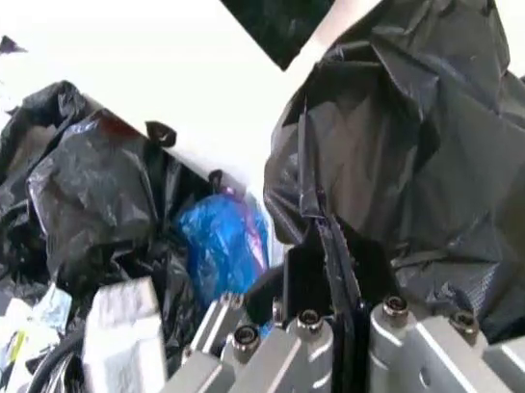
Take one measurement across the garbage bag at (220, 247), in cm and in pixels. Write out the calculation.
Actual size: about 16.0 cm
Edges: (189, 259), (267, 230)
Size in pixels = sqrt((267 - 189)^2 + (259 - 230)^2) = 83 px
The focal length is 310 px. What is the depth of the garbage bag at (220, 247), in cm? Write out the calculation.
Depth = focal length * actual size / size in pixels = 310 * 16.0 / 83 = 59.8 cm
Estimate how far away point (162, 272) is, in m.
0.578
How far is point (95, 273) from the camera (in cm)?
54.4
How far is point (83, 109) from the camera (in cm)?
78.7
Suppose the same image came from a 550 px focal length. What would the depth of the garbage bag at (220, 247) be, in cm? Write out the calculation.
Depth = focal length * actual size / size in pixels = 550 * 16.0 / 83 = 106.0 cm
